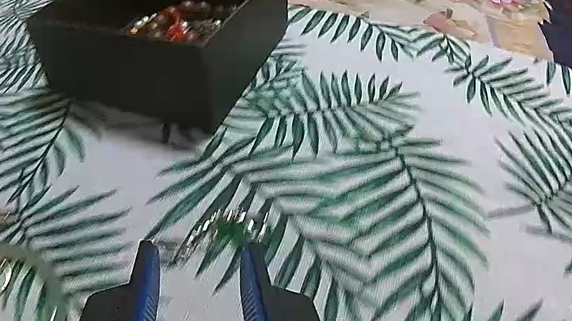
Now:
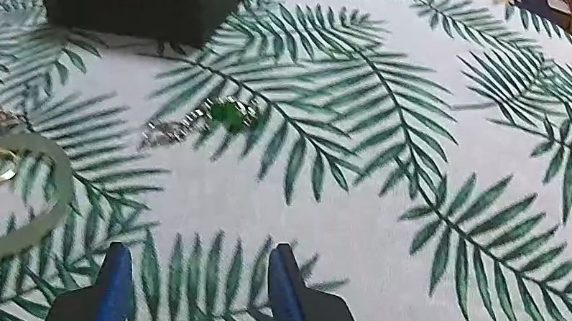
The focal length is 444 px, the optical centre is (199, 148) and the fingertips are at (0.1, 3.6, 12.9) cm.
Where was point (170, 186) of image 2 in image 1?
[169, 318]
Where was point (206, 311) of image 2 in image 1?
out of view
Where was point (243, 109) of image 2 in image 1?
[254, 224]
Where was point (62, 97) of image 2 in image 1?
[59, 192]
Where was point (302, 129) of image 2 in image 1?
[318, 251]
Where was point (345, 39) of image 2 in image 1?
[373, 121]
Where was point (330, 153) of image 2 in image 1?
[347, 283]
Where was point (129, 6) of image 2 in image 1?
[132, 84]
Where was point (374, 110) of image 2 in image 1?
[399, 224]
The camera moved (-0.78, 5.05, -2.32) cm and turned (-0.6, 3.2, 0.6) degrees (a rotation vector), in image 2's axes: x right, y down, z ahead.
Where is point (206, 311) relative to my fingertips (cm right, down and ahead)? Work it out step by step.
In image 1: out of view, so can't triangulate
Depth ≈ 14.5 cm
Right of the camera ≈ 0.2 cm
Down from the camera ≈ 5.6 cm
Offset = (right, down, depth) − fingertips = (0.2, 5.6, 14.5) − (0.1, 3.6, 12.9) = (0.1, 2.0, 1.6) cm
Is that point where the fingertips would close? no
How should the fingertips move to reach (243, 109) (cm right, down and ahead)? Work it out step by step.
In image 1: (254, 224)
Lens distortion: small
With the camera's turn undone = (254, 224) rotated by (0.6, -3.2, -0.6) degrees = (230, 218)
Disparity in y = 218 − 109 = 109 px
Pixels from centre = 218 − 148 = 70 px
Depth = (focal length × move down − pixels from centre × move ahead) / disparity = (444 × 5.05 − 70 × (-2.32)) / 109 = (2242.2 − (-162.4)) / 109 = 2404.6 / 109 = 22.1 cm
Right of the camera = (x − centre x) × depth / focal length = (243 − 199) × 22.1 / 444 = 2.2 cm
Down from the camera = (y − centre y) × depth / focal length = (109 − 148) × 22.1 / 444 = -1.9 cm
Offset = (right, down, depth) − fingertips = (2.2, -1.9, 22.1) − (0.1, 3.6, 12.9) = (2.1, -5.5, 9.2) cm
Is that point where the fingertips would close? no
